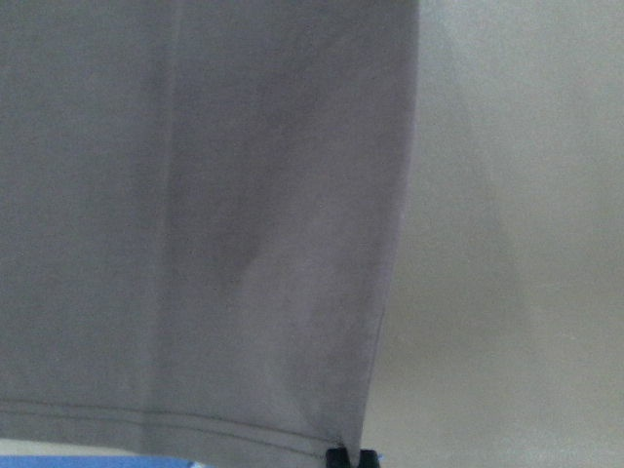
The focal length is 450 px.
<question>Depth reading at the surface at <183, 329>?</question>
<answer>22.1 cm.</answer>
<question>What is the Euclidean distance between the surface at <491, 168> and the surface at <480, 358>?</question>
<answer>8.9 cm.</answer>
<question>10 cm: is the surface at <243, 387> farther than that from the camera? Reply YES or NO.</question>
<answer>YES.</answer>
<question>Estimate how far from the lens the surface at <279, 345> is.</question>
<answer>20.3 cm.</answer>
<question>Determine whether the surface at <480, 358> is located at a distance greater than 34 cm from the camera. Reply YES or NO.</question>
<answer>NO.</answer>
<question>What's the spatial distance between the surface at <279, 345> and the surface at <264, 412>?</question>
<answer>3.0 cm.</answer>
